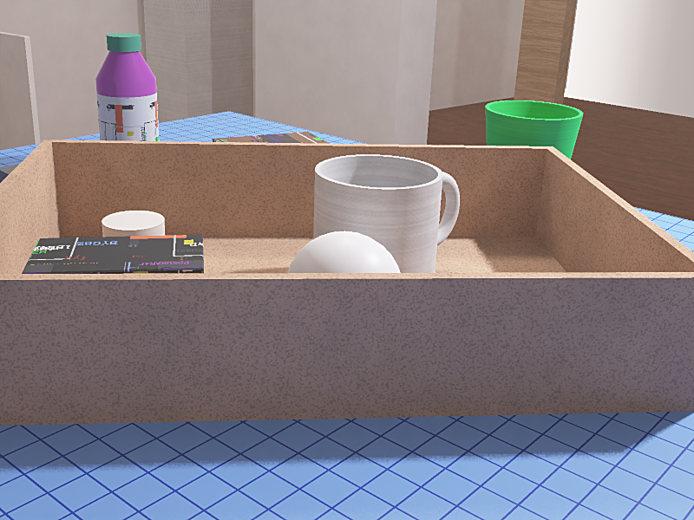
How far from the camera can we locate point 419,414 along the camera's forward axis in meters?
0.416

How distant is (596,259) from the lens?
54.3 cm

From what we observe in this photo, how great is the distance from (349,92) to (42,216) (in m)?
2.034

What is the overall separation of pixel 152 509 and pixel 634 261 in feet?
1.000

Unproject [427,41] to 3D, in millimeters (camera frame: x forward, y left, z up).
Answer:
(2469, -237, 648)

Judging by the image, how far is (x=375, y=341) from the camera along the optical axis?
39.8 centimetres

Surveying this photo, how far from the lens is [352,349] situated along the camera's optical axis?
39.8 cm

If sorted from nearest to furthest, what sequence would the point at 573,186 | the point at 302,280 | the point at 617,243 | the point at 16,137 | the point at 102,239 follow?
the point at 302,280 < the point at 102,239 < the point at 617,243 < the point at 573,186 < the point at 16,137

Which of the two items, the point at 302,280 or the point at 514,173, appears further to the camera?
the point at 514,173

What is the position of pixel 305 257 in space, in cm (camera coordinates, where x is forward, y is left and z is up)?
(44.9, 2.2, 0.1)

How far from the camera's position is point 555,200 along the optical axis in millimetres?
618

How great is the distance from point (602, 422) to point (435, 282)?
11.5 centimetres

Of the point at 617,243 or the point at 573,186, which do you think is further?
the point at 573,186

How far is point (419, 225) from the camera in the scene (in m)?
0.512

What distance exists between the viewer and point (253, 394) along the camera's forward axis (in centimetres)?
40.2

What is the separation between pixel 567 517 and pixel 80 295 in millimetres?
232

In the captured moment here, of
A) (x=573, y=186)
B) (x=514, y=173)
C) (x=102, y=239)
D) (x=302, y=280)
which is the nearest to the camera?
(x=302, y=280)

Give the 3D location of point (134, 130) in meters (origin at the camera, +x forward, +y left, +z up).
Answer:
(0.767, 0.196, 0.119)

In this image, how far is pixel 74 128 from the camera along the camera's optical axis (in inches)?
131.48

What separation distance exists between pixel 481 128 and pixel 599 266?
391.4 cm

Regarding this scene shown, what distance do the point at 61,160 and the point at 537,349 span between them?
0.377m

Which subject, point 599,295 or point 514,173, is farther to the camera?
point 514,173

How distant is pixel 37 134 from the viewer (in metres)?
1.942
